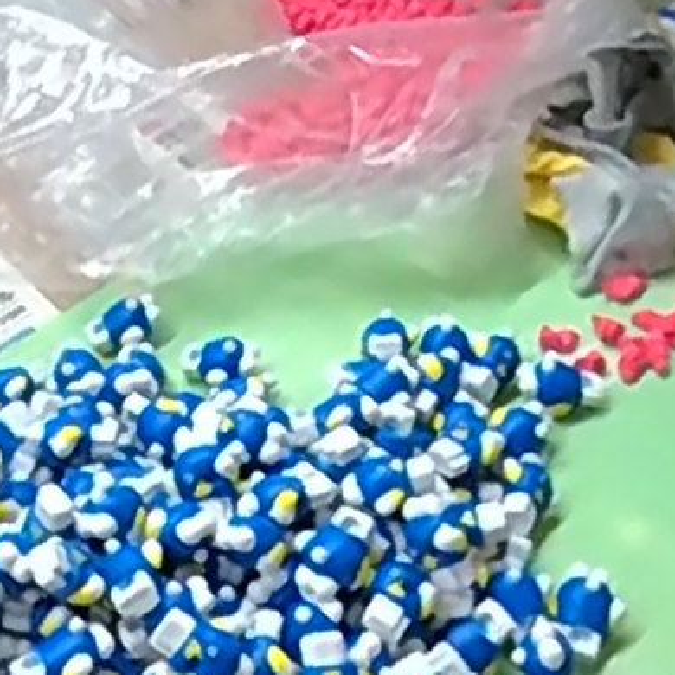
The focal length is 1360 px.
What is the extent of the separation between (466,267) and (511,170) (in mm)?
32

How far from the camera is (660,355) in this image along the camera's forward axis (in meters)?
0.384

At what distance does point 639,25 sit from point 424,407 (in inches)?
6.32

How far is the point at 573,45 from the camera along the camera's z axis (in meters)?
0.424

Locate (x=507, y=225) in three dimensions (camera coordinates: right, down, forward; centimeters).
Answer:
(5.0, -3.3, 40.3)

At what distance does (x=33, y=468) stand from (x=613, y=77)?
0.209 meters

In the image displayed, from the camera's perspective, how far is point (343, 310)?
0.405 m

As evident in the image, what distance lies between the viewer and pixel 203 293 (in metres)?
0.403

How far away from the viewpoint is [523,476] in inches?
13.66

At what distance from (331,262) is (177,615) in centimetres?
14.5

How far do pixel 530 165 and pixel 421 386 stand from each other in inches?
3.65

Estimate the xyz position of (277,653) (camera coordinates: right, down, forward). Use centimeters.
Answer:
(-1.3, 6.9, 30.1)

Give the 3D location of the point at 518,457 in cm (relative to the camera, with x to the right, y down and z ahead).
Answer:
(4.6, 3.0, 35.4)

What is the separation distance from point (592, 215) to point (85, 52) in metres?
0.154

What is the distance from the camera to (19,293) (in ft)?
1.341

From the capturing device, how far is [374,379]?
0.355m

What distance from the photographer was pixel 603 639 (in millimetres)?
324

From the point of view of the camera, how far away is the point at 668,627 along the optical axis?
33.1 cm
